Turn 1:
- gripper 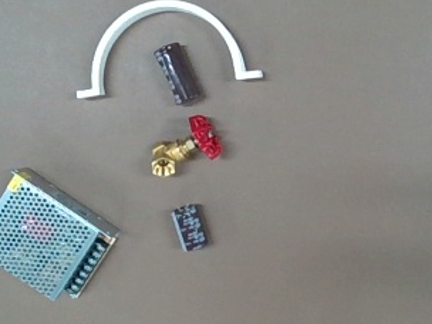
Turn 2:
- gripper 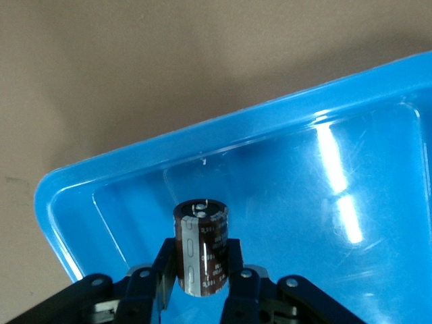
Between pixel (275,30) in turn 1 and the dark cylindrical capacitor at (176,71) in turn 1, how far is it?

11.6 cm

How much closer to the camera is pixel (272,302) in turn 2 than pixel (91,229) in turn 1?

49.7 cm

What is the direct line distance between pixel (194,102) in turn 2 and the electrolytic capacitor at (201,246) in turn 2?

8.4 cm

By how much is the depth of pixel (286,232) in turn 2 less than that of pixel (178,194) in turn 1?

45.2 cm

